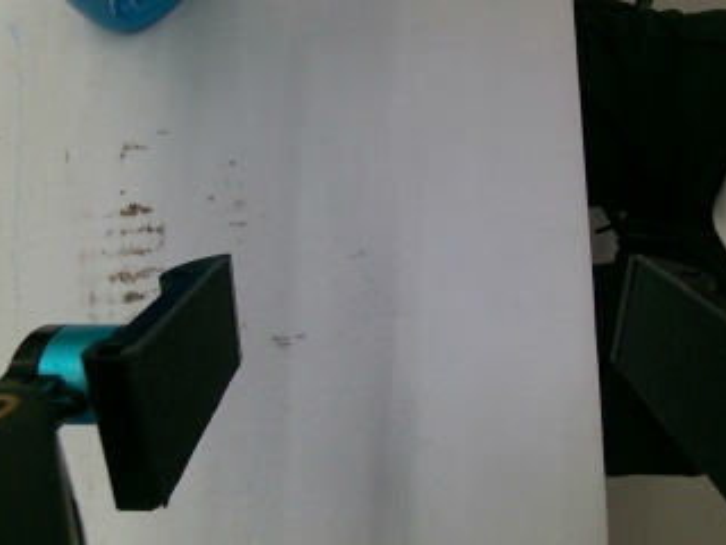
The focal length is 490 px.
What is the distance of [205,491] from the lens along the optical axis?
250mm

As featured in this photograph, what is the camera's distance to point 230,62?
266 mm

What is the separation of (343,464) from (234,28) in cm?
23.7

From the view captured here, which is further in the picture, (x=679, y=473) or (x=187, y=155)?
(x=679, y=473)

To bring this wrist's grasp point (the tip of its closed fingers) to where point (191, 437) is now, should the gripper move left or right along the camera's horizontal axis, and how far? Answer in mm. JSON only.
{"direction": "left", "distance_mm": 43}

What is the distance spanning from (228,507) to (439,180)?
0.649 feet

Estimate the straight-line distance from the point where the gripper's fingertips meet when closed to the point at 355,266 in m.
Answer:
0.144

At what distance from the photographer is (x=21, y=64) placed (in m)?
0.271

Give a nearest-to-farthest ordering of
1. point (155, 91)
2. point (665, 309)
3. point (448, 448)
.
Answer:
point (665, 309), point (448, 448), point (155, 91)

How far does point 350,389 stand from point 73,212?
17.2 cm

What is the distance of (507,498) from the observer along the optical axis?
0.800ft

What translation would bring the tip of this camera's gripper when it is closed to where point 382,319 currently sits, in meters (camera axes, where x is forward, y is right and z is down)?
(0.140, -0.004, 0.016)

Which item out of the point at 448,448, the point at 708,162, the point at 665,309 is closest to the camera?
the point at 665,309

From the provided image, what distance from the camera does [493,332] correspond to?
0.250 meters

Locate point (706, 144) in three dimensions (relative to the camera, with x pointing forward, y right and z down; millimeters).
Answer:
(354, 257, -96)

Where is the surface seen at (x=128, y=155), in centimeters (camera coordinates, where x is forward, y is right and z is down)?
(26.4, -12.4, -6.2)

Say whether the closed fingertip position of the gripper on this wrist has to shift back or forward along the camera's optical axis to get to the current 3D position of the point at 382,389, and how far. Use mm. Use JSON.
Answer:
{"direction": "forward", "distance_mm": 137}

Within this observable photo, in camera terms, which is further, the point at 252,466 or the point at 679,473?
the point at 679,473

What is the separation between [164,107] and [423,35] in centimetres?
14.4

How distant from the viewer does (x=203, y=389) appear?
3.48 inches

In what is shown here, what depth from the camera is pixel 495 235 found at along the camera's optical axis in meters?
0.253

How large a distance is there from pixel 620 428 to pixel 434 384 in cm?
19.9

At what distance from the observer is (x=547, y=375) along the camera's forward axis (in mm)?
247

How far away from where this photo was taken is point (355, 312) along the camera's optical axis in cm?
25.4

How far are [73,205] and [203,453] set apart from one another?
0.477 ft

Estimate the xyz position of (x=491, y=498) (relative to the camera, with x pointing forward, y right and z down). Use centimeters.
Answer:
(24.4, 6.5, 11.4)

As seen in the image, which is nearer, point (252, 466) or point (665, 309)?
point (665, 309)
